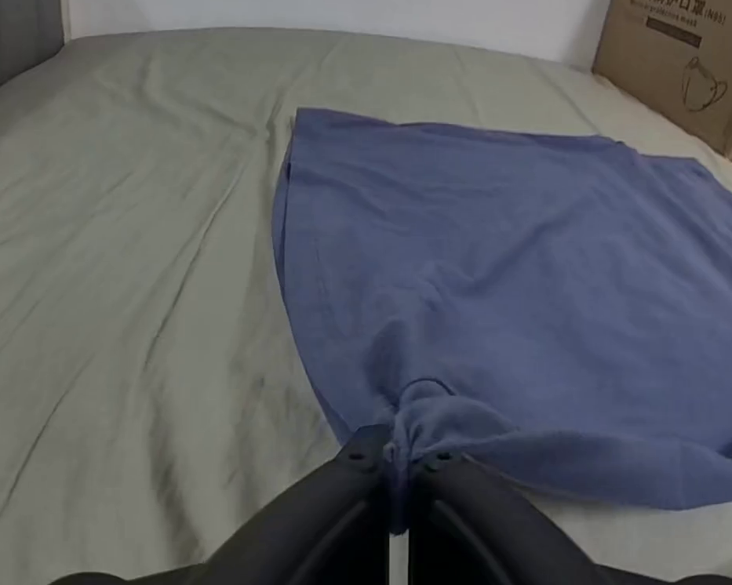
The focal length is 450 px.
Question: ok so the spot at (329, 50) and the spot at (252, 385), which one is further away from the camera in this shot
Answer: the spot at (329, 50)

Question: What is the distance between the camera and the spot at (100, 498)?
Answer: 17.8 cm

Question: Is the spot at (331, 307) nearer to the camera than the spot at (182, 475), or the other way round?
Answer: the spot at (182, 475)

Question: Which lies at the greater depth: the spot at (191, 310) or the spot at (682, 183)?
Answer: the spot at (682, 183)

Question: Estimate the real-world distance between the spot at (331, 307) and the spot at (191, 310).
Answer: 9.1 cm

